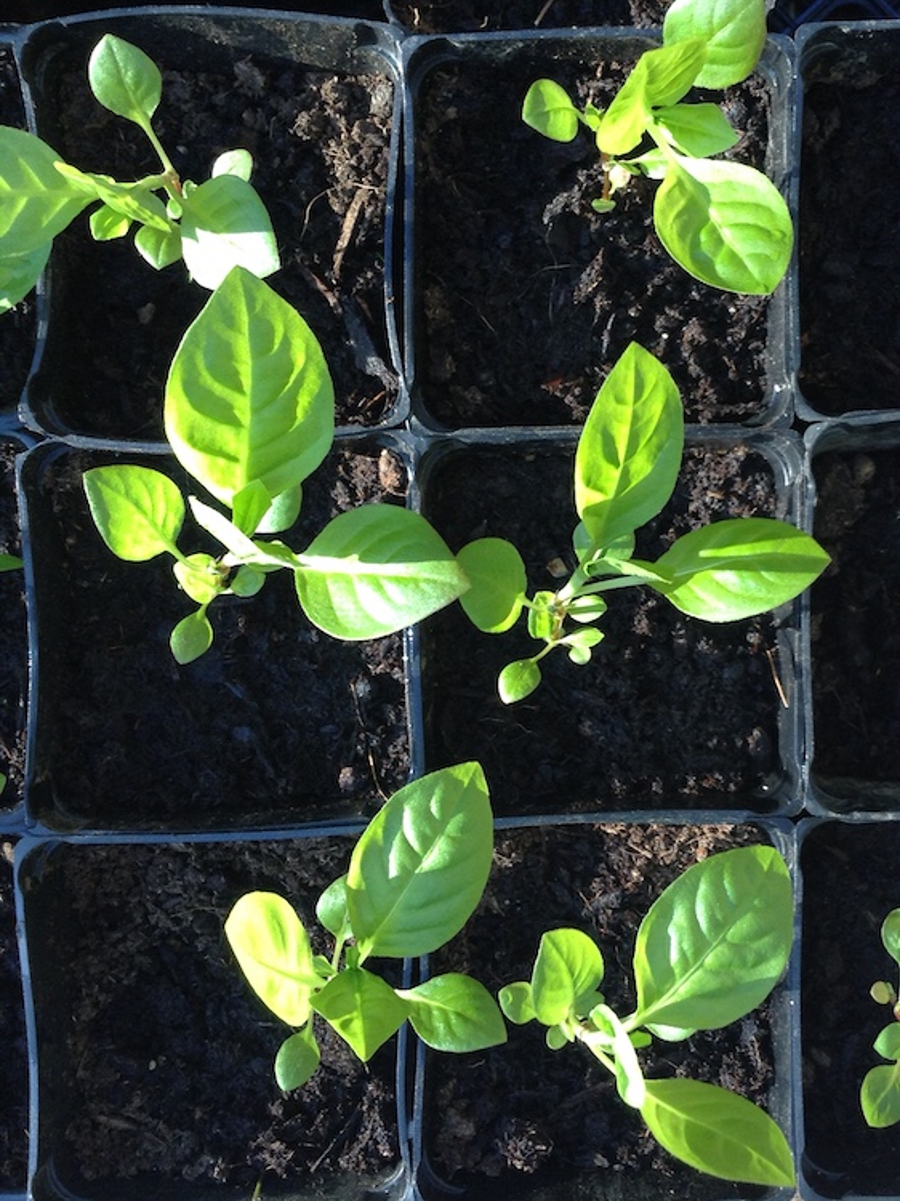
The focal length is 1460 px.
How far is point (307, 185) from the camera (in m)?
0.34
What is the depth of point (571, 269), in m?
0.34
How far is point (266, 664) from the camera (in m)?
0.34
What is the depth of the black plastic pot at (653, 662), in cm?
34.1
